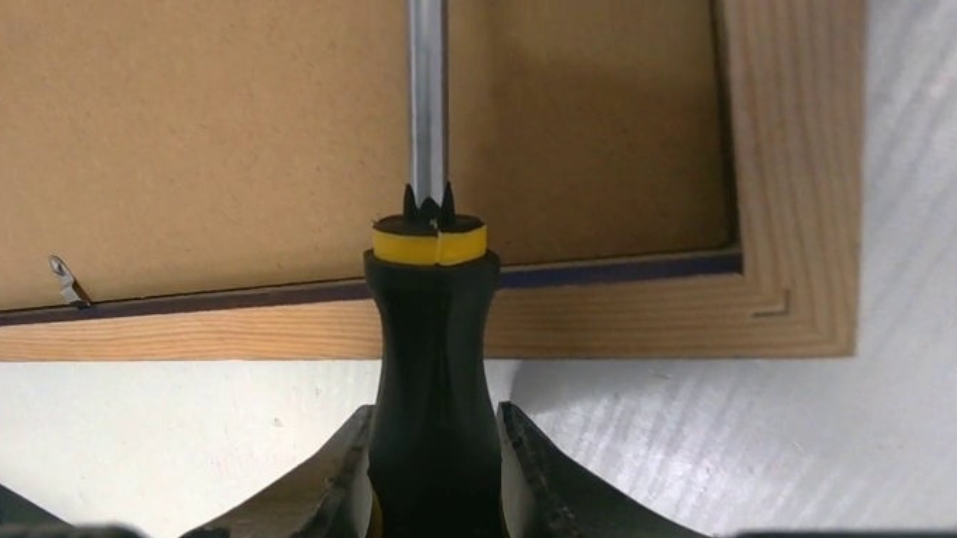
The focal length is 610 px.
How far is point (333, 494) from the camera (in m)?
0.090
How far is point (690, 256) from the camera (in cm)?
11.2
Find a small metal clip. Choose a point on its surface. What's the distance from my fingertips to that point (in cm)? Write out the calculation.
Where the fingertips would meet: pixel (440, 418), depth ≈ 14.9 cm
Small metal clip: pixel (75, 298), depth ≈ 20.8 cm
Ahead = object depth − fingertip depth = 20.8 − 14.9 = 5.9 cm
Right of the fingertips ≈ -12.5 cm
Down from the fingertips ≈ -3.4 cm
Total distance = √(ahead² + right² + down²) = √(5.9² + (-12.5)² + (-3.4)²) = 14.2 cm
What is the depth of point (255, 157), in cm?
14.5
